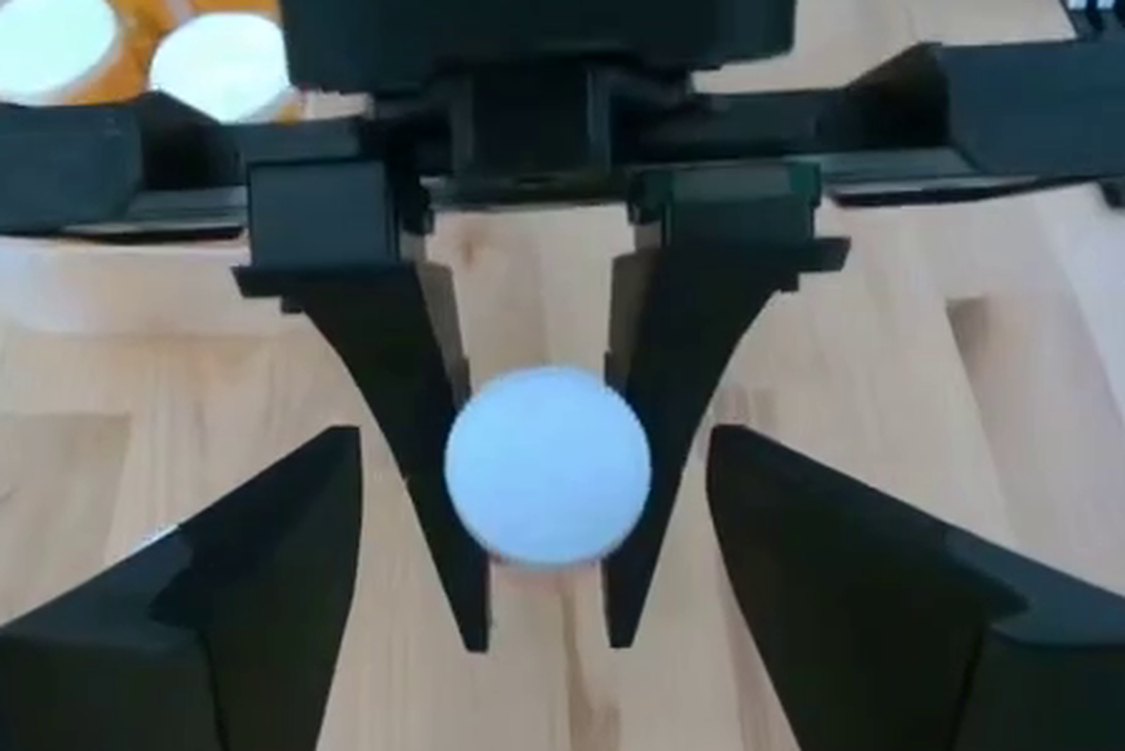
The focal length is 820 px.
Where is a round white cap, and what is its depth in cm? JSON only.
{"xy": [546, 465], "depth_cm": 9.3}
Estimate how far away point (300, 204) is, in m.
0.116
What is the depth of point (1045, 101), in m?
0.104
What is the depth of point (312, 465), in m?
0.093
